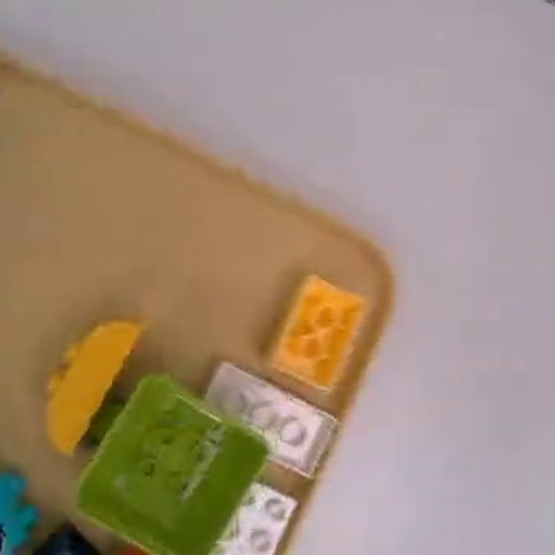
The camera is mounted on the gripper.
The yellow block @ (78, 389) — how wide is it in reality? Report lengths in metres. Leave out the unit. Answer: 0.022
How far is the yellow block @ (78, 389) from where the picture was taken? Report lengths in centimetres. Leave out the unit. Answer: 28.2
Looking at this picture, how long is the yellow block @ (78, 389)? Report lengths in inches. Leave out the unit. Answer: 2.2
